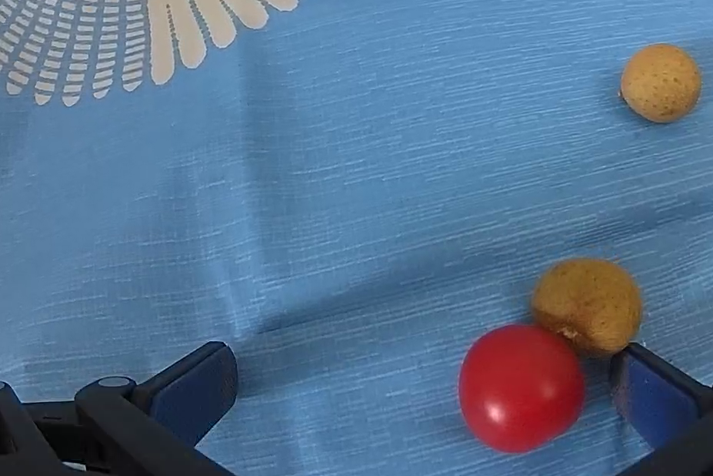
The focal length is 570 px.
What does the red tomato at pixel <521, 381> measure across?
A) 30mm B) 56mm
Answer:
A
